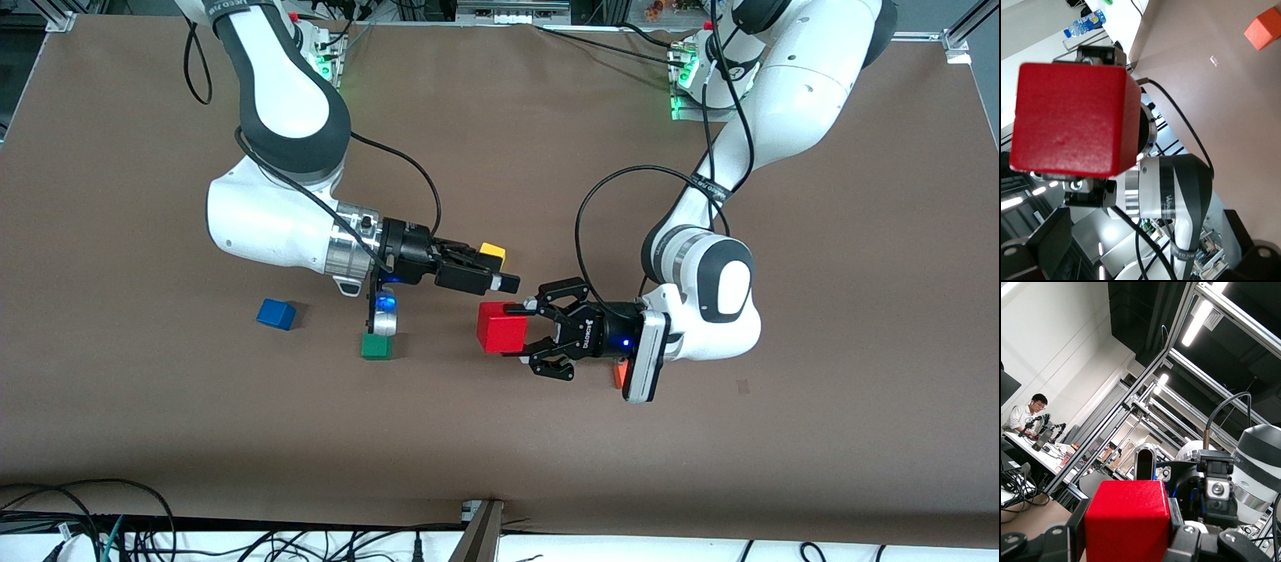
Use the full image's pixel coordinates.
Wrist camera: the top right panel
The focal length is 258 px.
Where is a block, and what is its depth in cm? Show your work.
Pixel: (1074, 121)
Endpoints: (1072, 175), (1081, 64)
Span in pixels = sqrt((1081 - 1072)^2 + (175 - 64)^2) = 111 px
Actual span ≈ 5.8 cm
Distance from the camera = focal length * actual span / span in pixels = 258 * 5.8 / 111 = 13.5 cm
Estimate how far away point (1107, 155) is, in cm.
13.1
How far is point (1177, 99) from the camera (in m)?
1.088
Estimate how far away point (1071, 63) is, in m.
0.144
